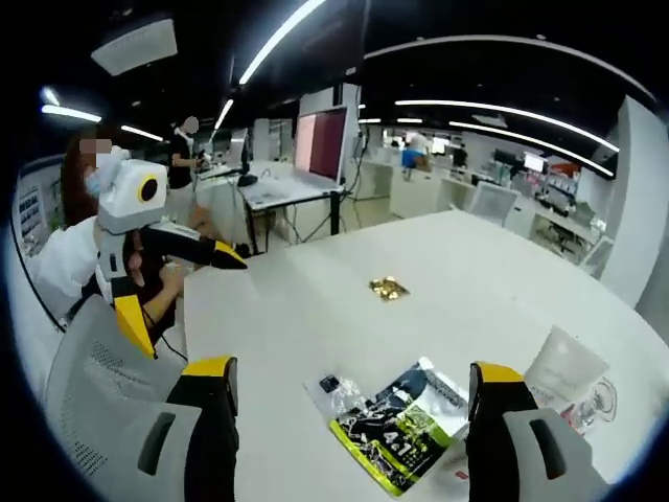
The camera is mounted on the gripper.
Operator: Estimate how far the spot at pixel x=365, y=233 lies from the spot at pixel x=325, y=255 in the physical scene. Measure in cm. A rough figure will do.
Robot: approx 18 cm
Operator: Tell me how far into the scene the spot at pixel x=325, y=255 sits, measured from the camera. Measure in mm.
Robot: It's about 540 mm away.
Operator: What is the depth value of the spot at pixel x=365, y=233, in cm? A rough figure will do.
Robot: Estimated at 67 cm.
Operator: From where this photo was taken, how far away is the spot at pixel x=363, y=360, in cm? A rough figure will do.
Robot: Depth: 28 cm.
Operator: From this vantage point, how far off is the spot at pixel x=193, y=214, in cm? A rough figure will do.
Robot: The camera is 129 cm from the spot at pixel x=193, y=214.
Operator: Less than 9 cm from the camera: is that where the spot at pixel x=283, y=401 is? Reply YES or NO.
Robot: NO.
